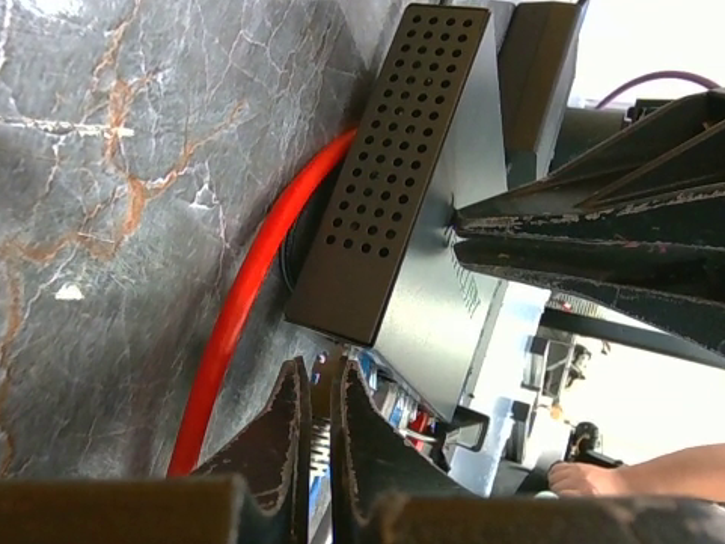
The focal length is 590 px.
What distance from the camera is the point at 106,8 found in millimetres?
91

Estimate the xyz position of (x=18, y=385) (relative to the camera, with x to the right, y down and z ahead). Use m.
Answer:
(-0.054, 0.018, 0.089)

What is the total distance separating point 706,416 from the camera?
427.2cm

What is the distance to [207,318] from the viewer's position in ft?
0.438

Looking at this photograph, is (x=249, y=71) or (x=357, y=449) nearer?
(x=357, y=449)

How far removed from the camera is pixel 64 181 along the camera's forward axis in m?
0.090

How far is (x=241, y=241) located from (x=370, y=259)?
1.29 inches

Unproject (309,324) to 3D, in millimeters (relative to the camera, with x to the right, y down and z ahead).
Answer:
(-14, 14, 150)

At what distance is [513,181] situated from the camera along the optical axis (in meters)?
0.340

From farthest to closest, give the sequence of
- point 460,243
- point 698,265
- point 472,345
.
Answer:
1. point 472,345
2. point 460,243
3. point 698,265

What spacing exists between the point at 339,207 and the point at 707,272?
0.095 meters

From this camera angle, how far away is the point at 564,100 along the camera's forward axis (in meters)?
0.369

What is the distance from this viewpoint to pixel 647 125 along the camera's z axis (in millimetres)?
178

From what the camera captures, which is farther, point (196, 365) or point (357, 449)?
point (196, 365)

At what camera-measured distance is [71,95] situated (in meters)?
0.089

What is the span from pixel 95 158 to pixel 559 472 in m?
0.991

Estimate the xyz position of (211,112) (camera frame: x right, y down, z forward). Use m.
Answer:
(-0.031, -0.033, 0.121)

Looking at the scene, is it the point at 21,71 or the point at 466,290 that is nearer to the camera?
the point at 21,71

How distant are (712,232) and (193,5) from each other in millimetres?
119

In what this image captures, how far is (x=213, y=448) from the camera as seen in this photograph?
0.148m

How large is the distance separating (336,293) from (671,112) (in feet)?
0.368

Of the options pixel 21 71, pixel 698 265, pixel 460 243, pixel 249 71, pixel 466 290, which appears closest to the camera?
pixel 21 71

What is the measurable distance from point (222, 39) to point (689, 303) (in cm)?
12.3
